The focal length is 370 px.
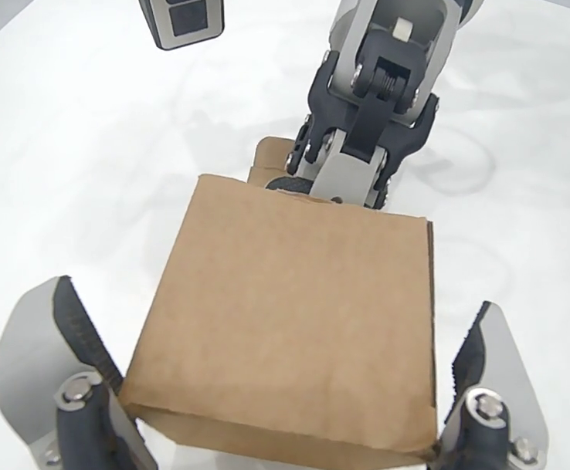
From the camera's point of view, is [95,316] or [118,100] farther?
[118,100]

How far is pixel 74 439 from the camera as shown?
69 mm

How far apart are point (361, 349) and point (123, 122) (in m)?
0.241

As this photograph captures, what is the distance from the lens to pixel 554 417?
0.166m

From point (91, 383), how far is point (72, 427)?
0.012 metres

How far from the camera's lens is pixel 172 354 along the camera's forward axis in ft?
0.292

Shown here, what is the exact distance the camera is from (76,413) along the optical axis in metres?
0.074

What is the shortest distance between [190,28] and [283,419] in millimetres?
173

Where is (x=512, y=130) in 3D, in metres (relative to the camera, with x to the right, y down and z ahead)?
(0.182, -0.084, 0.300)

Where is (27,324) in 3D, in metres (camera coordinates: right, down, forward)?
(-0.063, 0.022, 0.088)

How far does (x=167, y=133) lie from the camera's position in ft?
0.862

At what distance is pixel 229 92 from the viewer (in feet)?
0.967

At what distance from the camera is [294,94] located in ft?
0.982

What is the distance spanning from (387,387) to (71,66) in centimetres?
33.0

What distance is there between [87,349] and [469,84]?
1.177 ft

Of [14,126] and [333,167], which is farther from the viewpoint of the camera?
[14,126]

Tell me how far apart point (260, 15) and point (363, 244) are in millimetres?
324

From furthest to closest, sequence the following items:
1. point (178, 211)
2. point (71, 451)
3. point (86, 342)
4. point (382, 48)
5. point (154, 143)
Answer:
point (154, 143) → point (178, 211) → point (382, 48) → point (86, 342) → point (71, 451)

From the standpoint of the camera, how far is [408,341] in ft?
0.327

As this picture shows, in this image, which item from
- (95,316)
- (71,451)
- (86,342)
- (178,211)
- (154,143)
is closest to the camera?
(71,451)

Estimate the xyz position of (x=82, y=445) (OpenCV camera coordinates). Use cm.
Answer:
(-4.0, 4.1, 6.8)

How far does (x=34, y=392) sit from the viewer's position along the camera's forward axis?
7.7 cm

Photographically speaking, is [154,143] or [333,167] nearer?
[333,167]
